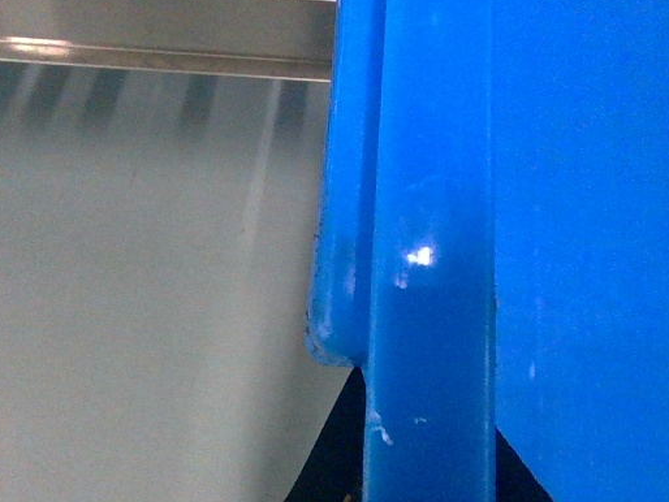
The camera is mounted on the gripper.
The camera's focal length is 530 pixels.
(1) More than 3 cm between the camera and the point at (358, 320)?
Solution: Yep.
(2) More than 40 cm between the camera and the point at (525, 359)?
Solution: Nope.
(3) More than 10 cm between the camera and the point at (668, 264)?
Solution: Yep.
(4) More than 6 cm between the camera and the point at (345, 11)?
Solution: Yep.
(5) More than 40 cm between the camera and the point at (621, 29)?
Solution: Nope.
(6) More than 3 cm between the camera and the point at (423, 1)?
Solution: Yep.
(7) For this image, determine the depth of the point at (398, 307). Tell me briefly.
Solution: It's roughly 6 cm from the lens.
